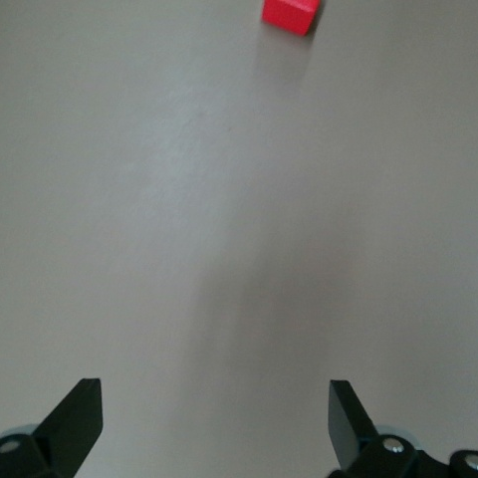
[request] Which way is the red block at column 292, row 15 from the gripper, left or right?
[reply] right
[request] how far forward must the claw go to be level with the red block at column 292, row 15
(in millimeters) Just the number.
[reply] 227
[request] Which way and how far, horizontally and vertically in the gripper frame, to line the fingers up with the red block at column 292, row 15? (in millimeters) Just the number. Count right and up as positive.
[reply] [60, 262]
